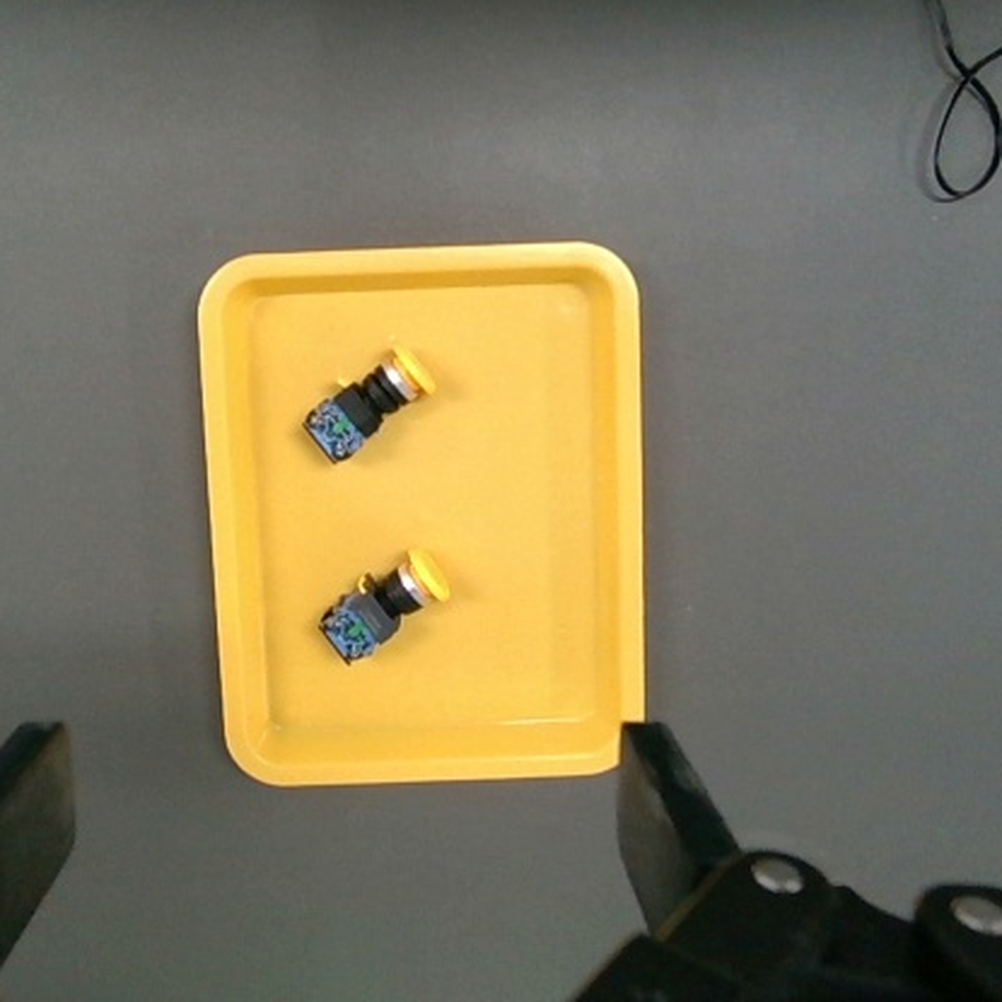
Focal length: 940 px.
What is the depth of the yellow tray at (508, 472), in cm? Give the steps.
True span ≈ 33.1 cm
Edge pixels: (415, 251), (437, 779)
Apparent span = √((437 − 415)² + (779 − 251)²) = 528 px
Depth = focal length × true span ÷ apparent span = 940 × 33.1 ÷ 528 = 58.9 cm
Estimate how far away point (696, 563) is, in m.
0.605
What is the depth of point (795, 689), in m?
0.613
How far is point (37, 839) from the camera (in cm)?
13.7
